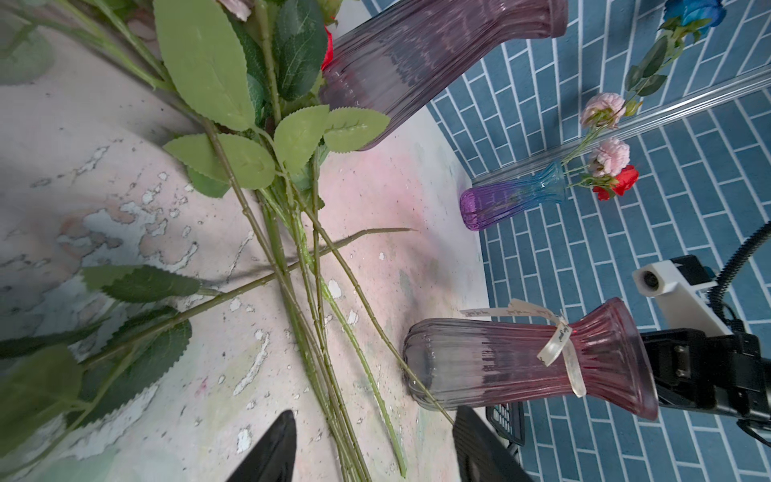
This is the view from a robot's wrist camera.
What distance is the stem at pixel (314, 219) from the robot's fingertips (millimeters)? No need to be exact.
approximately 145 mm
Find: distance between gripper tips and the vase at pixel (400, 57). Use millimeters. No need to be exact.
approximately 264 mm
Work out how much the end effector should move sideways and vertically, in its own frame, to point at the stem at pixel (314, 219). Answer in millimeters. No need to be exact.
left 44 mm, up 23 mm
